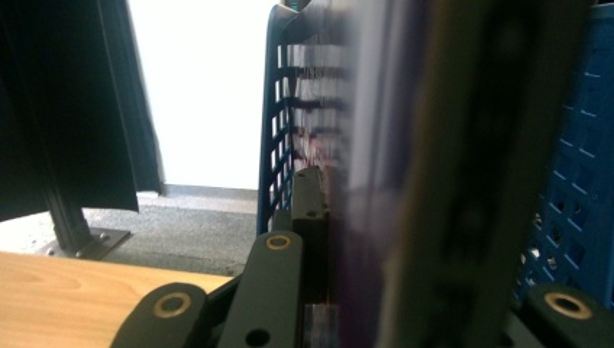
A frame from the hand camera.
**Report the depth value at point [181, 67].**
The depth is 158.5 centimetres.

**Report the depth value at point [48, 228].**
The depth is 143.6 centimetres.

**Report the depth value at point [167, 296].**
The depth is 6.5 centimetres.

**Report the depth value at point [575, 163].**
The depth is 16.4 centimetres.

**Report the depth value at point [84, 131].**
The depth is 122.4 centimetres.

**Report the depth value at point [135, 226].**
The depth is 156.2 centimetres.

